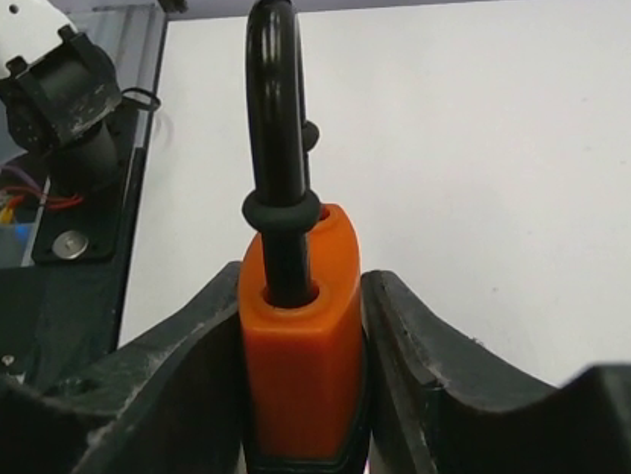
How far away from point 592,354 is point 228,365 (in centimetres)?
42.8

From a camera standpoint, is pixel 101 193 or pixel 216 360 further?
pixel 101 193

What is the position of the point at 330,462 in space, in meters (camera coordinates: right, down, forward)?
(0.003, 0.037, 0.101)

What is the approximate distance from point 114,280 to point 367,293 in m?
0.420

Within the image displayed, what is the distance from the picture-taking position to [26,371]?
45.4 cm

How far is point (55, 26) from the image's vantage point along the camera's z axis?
0.443m

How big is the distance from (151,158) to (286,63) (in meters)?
0.535

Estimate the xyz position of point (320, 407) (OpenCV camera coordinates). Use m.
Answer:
(0.001, 0.027, 0.095)

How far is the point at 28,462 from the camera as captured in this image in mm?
36

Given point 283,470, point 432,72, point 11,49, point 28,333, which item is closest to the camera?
point 283,470

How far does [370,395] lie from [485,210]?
17.73 inches

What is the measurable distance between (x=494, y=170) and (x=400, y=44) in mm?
212

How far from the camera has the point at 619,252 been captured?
0.501 m

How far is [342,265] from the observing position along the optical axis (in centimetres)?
9.9

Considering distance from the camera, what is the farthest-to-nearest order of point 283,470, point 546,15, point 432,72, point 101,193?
point 546,15
point 432,72
point 101,193
point 283,470

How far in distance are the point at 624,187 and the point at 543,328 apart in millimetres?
178

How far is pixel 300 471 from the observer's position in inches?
4.00

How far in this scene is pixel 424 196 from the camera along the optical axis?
0.544m

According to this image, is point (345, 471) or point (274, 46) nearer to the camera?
point (274, 46)

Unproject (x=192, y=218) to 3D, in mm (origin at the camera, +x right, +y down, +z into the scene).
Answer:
(-111, -18, 539)

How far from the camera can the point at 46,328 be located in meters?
0.474

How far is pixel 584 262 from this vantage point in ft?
1.629

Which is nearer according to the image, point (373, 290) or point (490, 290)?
point (373, 290)
